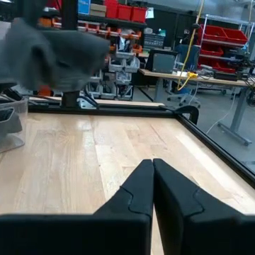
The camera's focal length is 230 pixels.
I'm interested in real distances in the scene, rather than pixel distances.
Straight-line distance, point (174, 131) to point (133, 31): six feet.
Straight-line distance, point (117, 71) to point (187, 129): six feet.
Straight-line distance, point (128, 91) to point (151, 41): five feet.
